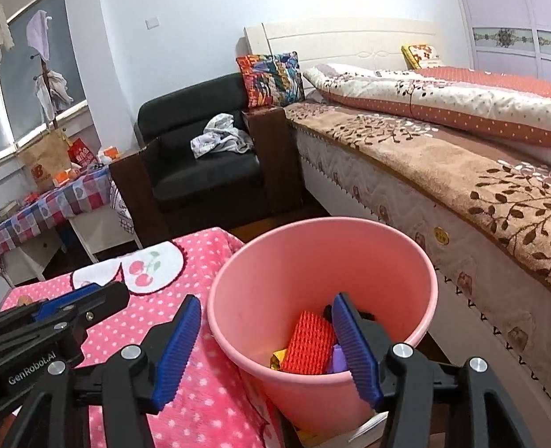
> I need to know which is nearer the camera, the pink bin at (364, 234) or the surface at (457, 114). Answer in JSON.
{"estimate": "pink bin at (364, 234)"}
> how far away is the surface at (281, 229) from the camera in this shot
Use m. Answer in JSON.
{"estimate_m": 0.337}
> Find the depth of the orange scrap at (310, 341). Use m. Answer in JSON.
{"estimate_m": 0.348}
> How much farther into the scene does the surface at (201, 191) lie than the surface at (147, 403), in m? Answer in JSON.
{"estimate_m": 1.191}
